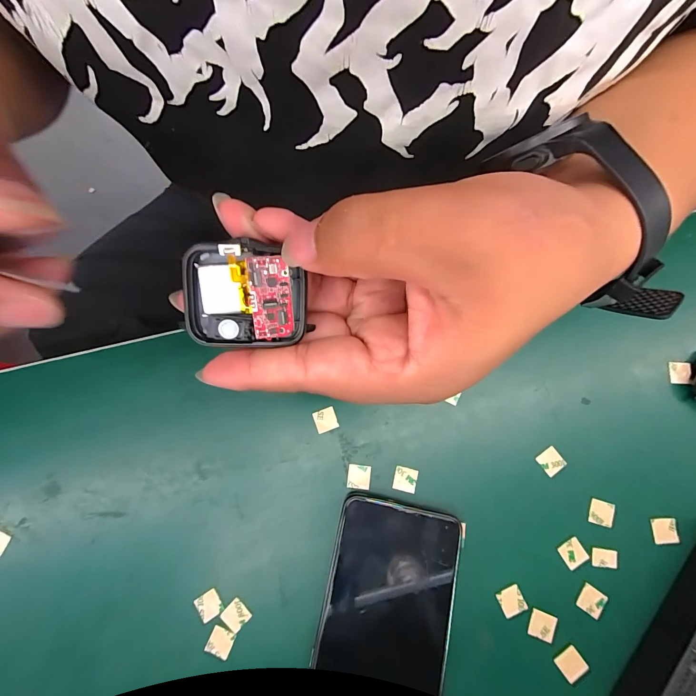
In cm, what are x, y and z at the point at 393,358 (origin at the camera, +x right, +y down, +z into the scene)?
(1.5, 0.3, 11.5)

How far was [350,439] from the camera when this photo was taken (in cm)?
24.1

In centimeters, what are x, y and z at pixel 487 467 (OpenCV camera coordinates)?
(9.6, 8.2, 23.7)

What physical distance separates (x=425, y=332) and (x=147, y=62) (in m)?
0.201

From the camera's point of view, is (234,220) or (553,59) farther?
(553,59)

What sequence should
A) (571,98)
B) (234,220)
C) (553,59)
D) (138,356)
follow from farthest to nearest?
(138,356) > (571,98) > (553,59) > (234,220)

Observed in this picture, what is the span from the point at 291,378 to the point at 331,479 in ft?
0.455

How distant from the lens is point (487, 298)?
101 millimetres

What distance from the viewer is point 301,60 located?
0.157 m

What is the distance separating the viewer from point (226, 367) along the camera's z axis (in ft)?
0.425

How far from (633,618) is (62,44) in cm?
46.0

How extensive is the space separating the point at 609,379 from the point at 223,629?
31.2 cm

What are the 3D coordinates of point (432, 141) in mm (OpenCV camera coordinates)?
(46, -112, 186)

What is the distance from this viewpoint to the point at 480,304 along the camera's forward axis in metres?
0.103

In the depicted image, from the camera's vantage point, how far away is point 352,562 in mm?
216

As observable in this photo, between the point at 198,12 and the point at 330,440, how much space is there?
9.28 inches

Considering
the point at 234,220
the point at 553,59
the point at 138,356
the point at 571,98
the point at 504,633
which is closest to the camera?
the point at 234,220

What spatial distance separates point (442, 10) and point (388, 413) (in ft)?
0.689

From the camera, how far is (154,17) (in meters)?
0.154

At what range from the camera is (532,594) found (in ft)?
0.729

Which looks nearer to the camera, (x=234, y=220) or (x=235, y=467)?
(x=234, y=220)

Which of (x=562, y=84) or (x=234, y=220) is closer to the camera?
(x=234, y=220)

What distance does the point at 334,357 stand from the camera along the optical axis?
4.64 inches
